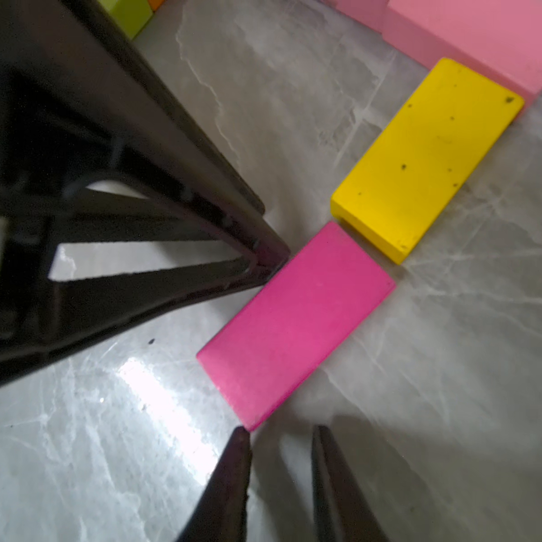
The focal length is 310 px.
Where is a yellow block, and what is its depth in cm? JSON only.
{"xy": [445, 128], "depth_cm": 9.7}
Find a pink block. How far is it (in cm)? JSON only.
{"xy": [276, 341], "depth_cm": 9.3}
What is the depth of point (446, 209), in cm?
10.7
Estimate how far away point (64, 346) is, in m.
0.07
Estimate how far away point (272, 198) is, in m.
0.12
